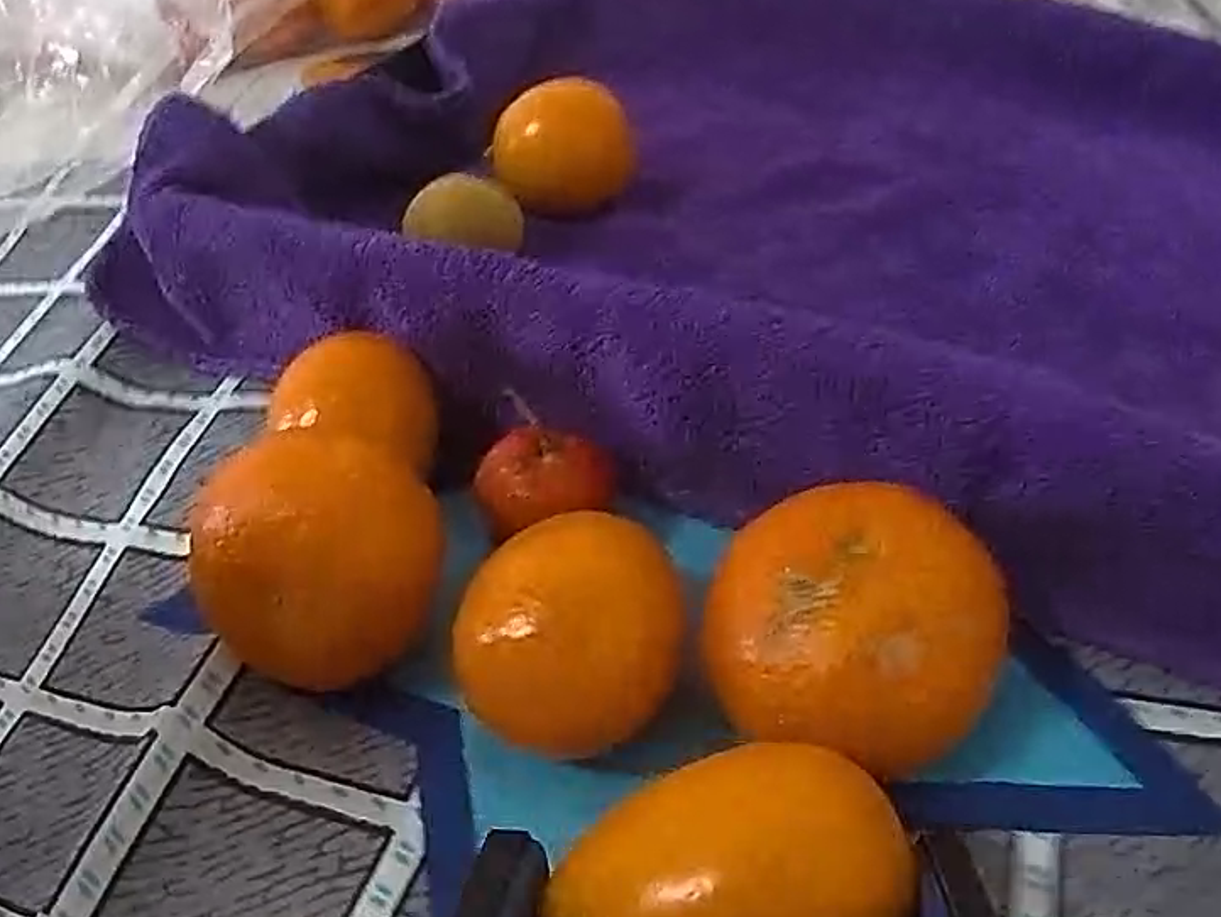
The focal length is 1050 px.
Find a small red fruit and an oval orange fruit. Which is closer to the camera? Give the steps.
Small red fruit: pixel (545, 474), depth ≈ 15.8 cm
Oval orange fruit: pixel (722, 885), depth ≈ 9.9 cm
Compare the depths: 9.9 < 15.8
Answer: oval orange fruit
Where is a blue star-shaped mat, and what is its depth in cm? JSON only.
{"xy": [1040, 736], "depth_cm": 14.7}
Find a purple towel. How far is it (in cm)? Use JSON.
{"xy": [976, 241], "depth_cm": 22.6}
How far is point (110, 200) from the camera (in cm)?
25.8
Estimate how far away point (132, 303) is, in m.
0.206
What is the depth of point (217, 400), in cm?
20.0
